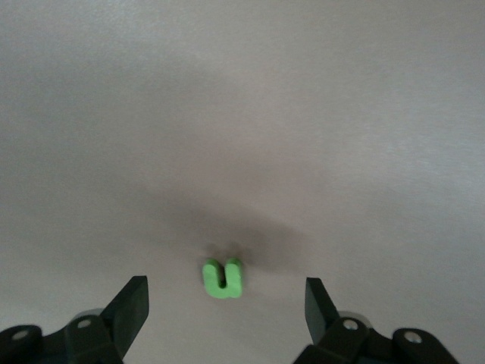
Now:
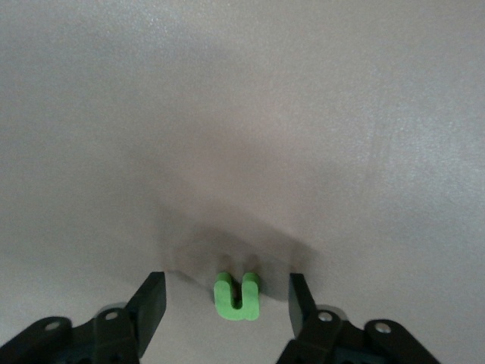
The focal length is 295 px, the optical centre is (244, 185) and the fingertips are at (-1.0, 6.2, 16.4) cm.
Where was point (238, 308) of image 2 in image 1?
[223, 288]
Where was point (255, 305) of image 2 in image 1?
[238, 285]
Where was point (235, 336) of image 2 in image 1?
[221, 311]
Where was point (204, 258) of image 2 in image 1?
[192, 245]
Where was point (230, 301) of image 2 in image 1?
[217, 282]
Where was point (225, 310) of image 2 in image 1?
[212, 290]
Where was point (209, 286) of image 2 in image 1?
[198, 268]
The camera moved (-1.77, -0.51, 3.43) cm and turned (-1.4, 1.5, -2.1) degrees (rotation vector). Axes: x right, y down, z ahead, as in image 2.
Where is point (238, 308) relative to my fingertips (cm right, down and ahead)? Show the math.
Match in image 1: (223, 288)
Lens distortion: small
Without the rotation = (223, 288) rotated by (1.4, -1.5, 2.1) degrees = (212, 279)
Shift in y = 279 − 308 = -29 px
Pixels from centre = 279 − 185 = 94 px
Depth = (focal length × move down − pixels from centre × move ahead) / shift = (295 × (-0.51) − 94 × 3.43) / (-29) = (-150.45 − 322.42) / (-29) = -472.87 / (-29) = 16.3 cm
Right of the camera = (x − centre x) × depth / focal length = (238 − 244) × 16.3 / 295 = -0.3 cm
Down from the camera = (y − centre y) × depth / focal length = (308 − 185) × 16.3 / 295 = 6.8 cm
Offset = (right, down, depth) − fingertips = (-0.3, 6.8, 16.3) − (-1.0, 6.2, 16.4) = (0.7, 0.6, -0.1) cm
Between the fingers? yes
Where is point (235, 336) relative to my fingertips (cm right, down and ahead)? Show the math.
Match in image 1: (221, 311)
Lens distortion: small
Without the rotation = (221, 311) rotated by (1.4, -1.5, 2.1) degrees = (209, 302)
Shift in y = 302 − 336 = -34 px
Pixels from centre = 302 − 185 = 117 px
Depth = (focal length × move down − pixels from centre × move ahead) / shift = (295 × (-0.51) − 117 × 3.43) / (-34) = (-150.45 − 401.31) / (-34) = -551.76 / (-34) = 16.2 cm
Right of the camera = (x − centre x) × depth / focal length = (235 − 244) × 16.2 / 295 = -0.5 cm
Down from the camera = (y − centre y) × depth / focal length = (336 − 185) × 16.2 / 295 = 8.3 cm
Offset = (right, down, depth) − fingertips = (-0.5, 8.3, 16.2) − (-1.0, 6.2, 16.4) = (0.5, 2.1, -0.2) cm
Between the fingers? no
